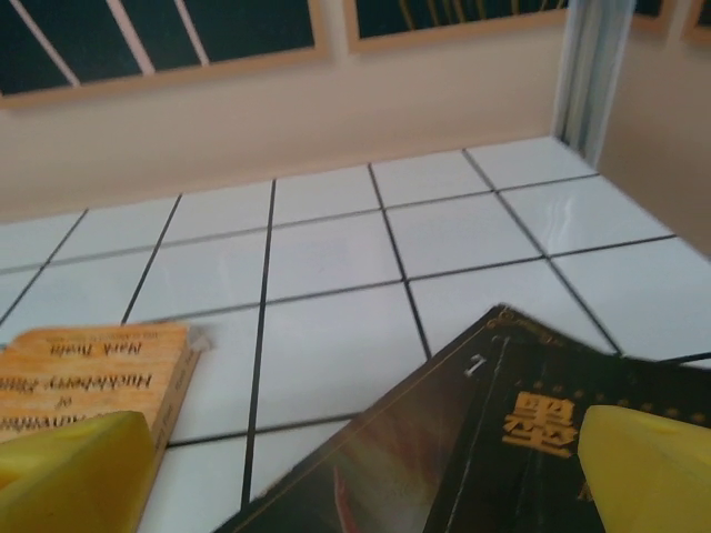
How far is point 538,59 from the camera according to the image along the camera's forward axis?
17.87 inches

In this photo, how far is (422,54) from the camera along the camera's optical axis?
0.44 meters

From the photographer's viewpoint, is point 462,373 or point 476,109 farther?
point 476,109

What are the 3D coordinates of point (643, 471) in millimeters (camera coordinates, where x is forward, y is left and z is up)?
(72, -48, -33)

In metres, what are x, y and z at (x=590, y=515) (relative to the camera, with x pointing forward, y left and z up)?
(0.150, -0.081, -0.084)

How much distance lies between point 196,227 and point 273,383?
21.0 centimetres

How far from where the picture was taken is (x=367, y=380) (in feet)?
0.79

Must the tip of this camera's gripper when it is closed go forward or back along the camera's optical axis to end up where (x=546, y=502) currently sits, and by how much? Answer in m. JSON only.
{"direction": "forward", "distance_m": 0.062}

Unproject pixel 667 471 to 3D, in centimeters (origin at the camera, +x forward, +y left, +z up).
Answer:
(6.6, -4.8, -3.1)

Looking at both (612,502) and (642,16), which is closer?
(612,502)

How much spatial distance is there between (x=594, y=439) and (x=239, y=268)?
0.956ft

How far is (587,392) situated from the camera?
18.7 cm

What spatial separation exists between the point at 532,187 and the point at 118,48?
403 mm

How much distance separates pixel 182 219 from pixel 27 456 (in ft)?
1.21

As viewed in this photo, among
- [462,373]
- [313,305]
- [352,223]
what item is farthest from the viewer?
[352,223]

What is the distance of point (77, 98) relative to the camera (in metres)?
0.43

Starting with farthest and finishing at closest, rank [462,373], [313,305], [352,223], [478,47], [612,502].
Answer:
[478,47] → [352,223] → [313,305] → [462,373] → [612,502]

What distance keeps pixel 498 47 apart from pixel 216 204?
32.6 cm

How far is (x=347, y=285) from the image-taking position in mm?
307

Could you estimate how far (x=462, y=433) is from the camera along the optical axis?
0.19 m

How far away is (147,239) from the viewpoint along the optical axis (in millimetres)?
394

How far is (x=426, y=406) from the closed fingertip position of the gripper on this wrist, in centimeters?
12.8

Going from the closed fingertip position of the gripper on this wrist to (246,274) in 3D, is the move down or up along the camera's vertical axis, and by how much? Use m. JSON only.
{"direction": "up", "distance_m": 0.032}

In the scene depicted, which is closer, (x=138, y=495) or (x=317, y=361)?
(x=138, y=495)

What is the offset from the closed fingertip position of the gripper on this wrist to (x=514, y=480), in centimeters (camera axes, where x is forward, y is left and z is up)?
(7.1, -5.8, -4.4)

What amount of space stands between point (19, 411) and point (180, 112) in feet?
1.06

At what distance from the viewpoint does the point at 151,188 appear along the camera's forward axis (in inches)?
18.99
